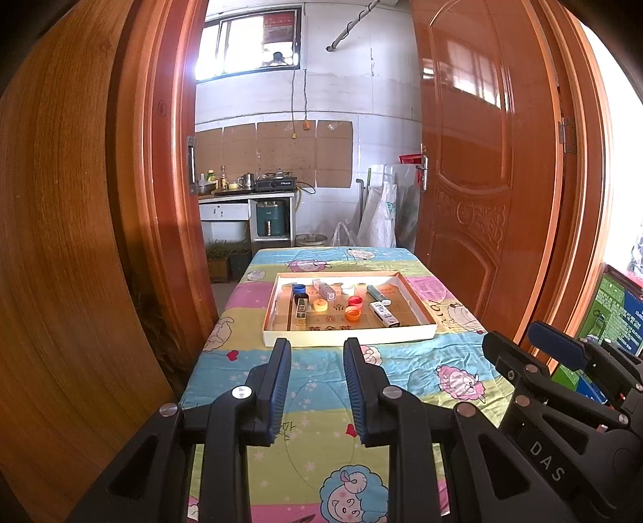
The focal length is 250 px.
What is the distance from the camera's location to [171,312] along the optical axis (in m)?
0.319

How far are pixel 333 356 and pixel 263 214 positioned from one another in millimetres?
1730

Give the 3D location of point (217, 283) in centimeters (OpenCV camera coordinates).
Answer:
(-89.5, 1.5, 203.5)

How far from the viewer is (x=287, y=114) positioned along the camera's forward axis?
1894mm

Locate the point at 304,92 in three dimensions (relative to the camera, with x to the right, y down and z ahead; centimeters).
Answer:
(-14.3, -175.3, 180.4)

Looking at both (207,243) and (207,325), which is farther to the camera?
(207,243)

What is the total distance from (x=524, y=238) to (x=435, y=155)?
2.129ft

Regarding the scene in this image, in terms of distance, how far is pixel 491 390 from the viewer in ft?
0.925

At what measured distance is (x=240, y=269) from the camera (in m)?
2.039

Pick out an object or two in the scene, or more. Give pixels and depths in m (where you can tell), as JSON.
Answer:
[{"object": "white box", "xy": [384, 314], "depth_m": 0.457}, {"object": "kitchen counter", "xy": [249, 195], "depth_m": 1.709}, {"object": "orange cap", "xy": [353, 313], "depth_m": 0.475}, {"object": "blue cap", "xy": [298, 288], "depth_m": 0.561}, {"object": "shallow cardboard tray", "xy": [348, 332]}]

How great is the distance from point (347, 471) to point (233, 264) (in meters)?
2.001

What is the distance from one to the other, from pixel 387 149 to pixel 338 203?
0.730m

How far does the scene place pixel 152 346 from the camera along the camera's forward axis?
0.881ft

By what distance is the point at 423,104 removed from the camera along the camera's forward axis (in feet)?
3.104

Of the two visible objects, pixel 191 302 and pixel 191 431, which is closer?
pixel 191 431

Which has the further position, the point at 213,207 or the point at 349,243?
the point at 213,207

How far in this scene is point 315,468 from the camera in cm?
21.0

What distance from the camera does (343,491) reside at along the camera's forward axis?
183mm
